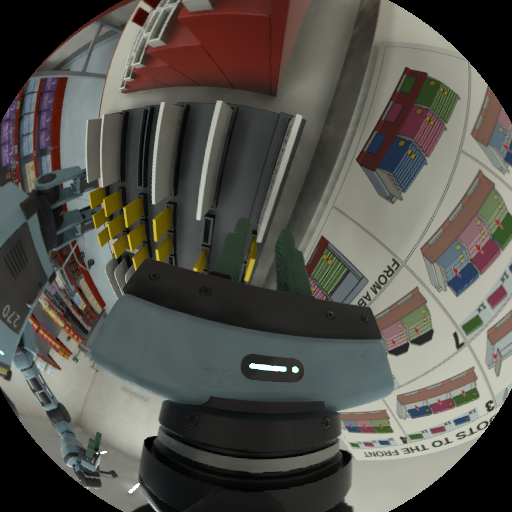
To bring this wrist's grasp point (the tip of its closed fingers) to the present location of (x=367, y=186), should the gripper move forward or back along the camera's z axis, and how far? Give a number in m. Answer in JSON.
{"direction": "back", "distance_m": 0.033}

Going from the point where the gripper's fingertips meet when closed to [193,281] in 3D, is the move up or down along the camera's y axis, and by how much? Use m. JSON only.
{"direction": "down", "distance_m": 0.029}

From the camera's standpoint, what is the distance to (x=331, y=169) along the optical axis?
0.148m

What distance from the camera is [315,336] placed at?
5.5 centimetres

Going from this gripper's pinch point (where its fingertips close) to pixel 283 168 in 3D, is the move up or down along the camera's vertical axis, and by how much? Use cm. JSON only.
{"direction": "up", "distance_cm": 4.9}

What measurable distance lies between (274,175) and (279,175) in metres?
0.024

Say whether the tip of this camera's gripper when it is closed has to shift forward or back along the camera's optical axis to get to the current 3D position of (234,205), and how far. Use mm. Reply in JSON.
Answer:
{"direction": "forward", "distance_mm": 65}

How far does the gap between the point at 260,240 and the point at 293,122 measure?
0.110 meters

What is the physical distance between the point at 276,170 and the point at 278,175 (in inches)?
0.74

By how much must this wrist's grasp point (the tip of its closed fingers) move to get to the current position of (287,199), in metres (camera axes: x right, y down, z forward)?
(0.044, -0.071, 0.115)

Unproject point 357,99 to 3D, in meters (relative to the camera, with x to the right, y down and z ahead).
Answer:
(0.097, -0.149, 0.096)

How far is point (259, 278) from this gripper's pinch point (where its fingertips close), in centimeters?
23.2

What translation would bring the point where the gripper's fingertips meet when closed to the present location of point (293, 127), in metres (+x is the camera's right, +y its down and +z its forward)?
(0.022, -0.076, -0.048)

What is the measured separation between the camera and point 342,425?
0.132 meters

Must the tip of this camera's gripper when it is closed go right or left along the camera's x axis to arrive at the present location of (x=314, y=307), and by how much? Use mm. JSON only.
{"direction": "right", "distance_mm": 17}

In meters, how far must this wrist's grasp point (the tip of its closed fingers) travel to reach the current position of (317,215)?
0.068

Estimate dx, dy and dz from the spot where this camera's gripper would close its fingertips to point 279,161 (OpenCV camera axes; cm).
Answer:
(1.4, -6.2, -1.6)

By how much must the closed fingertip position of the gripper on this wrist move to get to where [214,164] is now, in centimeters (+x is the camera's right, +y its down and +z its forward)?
(-4.9, -7.3, 0.5)

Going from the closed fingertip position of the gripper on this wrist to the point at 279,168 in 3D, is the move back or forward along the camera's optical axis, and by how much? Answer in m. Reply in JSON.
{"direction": "back", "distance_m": 0.027}

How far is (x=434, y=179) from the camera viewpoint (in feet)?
0.217
